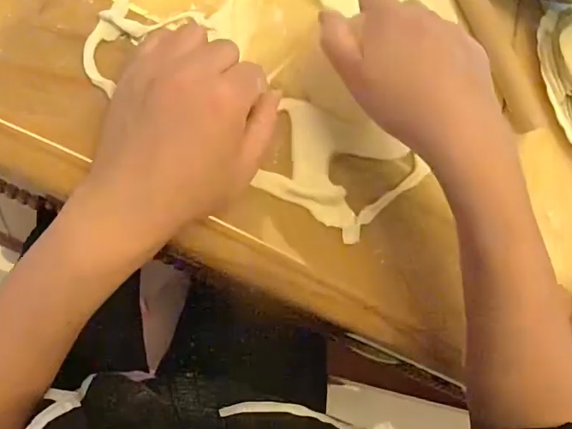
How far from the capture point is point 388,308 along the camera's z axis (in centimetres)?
36.2

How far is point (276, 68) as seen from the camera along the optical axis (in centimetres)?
34.2

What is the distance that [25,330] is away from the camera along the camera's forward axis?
0.781 feet

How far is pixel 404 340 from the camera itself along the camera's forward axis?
37.1 cm

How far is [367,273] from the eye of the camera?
0.35m

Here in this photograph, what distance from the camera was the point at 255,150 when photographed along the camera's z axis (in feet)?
0.92

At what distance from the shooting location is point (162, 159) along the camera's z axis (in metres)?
0.25

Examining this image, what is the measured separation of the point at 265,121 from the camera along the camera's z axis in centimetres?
28.7

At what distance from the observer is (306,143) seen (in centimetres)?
34.0
